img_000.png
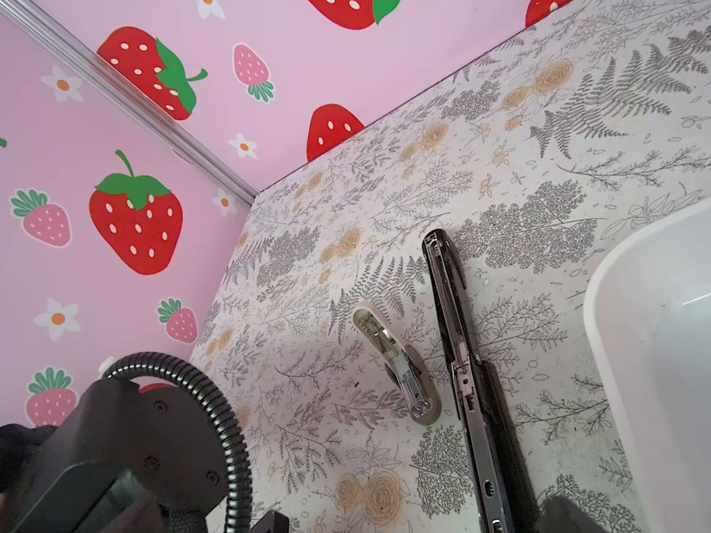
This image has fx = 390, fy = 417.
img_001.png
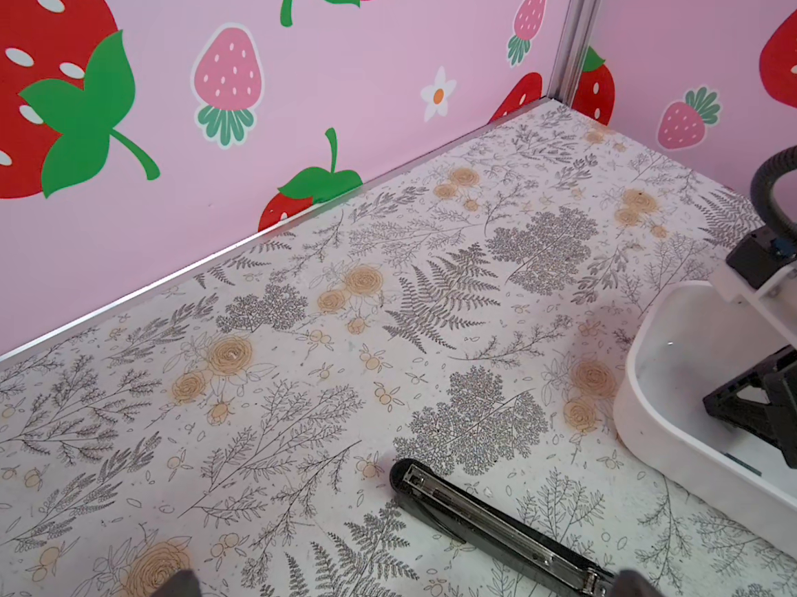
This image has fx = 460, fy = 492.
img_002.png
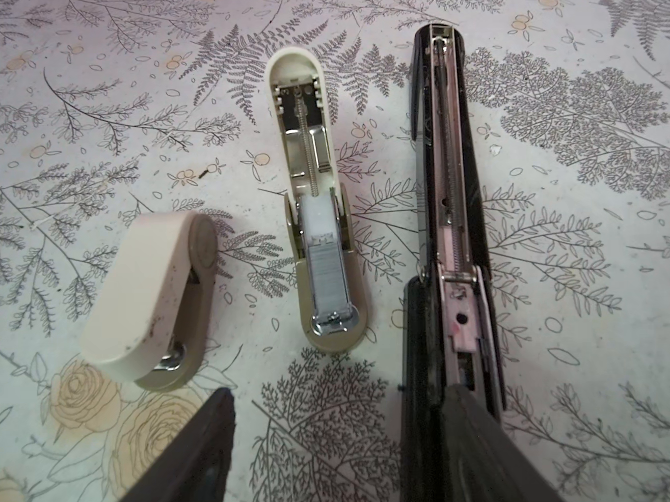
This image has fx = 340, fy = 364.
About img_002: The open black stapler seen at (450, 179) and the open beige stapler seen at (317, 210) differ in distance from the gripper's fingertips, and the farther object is the open black stapler.
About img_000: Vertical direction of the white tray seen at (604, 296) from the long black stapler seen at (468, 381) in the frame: up
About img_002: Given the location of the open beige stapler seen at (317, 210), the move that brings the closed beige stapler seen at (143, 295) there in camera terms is 5.8 cm right, 2.7 cm up and 2.9 cm forward.
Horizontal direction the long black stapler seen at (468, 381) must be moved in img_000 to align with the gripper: left.
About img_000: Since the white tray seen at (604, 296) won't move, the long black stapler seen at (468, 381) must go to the right in the image to meet it.
